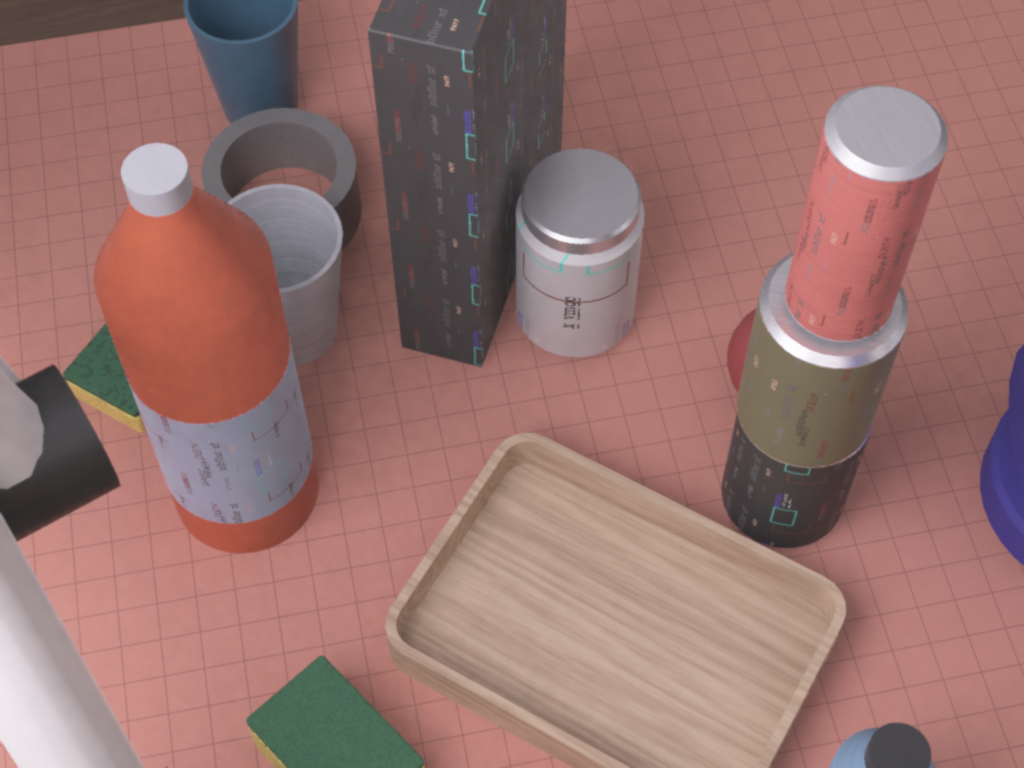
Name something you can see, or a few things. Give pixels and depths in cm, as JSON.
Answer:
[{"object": "bottle", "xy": [207, 356], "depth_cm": 83.0}, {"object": "box", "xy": [461, 154], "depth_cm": 90.1}]

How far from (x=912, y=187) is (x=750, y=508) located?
308 millimetres

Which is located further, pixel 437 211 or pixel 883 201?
pixel 437 211

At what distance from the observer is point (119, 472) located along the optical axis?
1043 millimetres

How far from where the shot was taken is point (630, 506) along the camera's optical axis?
1018mm

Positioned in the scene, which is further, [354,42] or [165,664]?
[354,42]

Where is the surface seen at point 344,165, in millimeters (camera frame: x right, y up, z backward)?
(-109, 142, -1106)

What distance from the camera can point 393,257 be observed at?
100.4cm

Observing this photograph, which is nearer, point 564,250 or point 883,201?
point 883,201

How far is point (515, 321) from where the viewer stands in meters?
1.100

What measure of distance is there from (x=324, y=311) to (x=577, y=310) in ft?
0.508

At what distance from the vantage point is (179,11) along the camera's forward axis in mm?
2384

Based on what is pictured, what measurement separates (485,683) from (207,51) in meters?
0.451

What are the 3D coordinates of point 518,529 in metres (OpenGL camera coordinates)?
(0.004, -0.087, -1.019)

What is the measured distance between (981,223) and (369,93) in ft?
1.416

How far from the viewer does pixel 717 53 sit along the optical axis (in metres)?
1.219

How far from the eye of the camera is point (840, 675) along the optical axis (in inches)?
38.33

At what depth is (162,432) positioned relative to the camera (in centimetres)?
90.4
